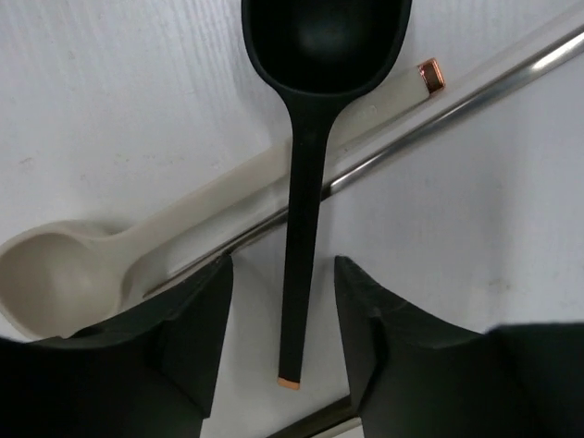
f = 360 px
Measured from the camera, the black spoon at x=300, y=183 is 118 millimeters away.
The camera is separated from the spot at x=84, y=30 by 126 millimeters.
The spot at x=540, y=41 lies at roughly 118 millimeters from the camera.
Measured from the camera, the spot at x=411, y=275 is 151 millimeters away.
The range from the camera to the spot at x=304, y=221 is 123 millimeters.
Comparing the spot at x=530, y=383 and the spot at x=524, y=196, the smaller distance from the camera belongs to the spot at x=530, y=383.
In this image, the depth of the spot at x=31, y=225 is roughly 154 millimeters.
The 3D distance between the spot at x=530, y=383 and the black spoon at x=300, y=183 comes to 93 millimeters.
